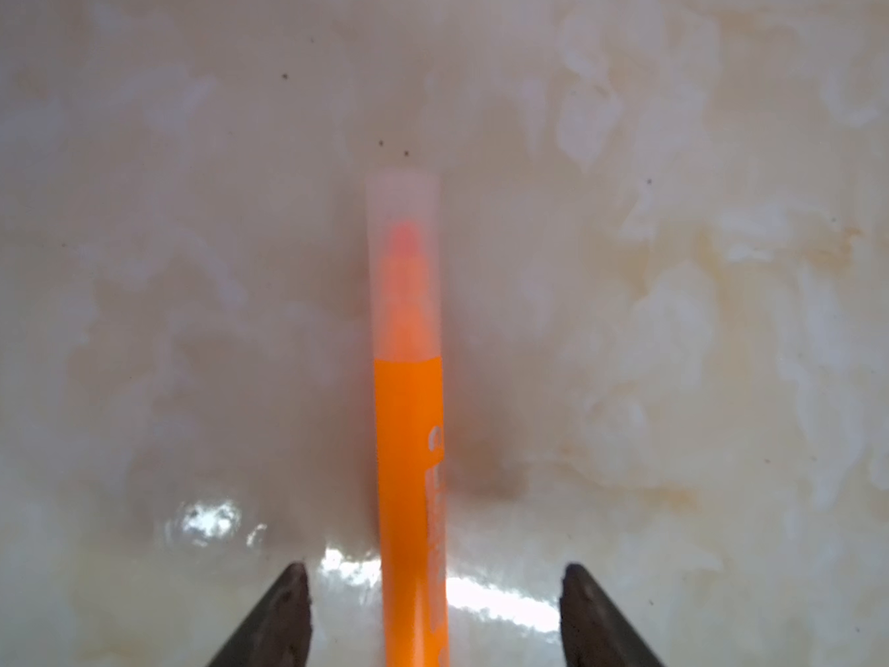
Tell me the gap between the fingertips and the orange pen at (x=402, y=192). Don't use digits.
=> Eight centimetres.
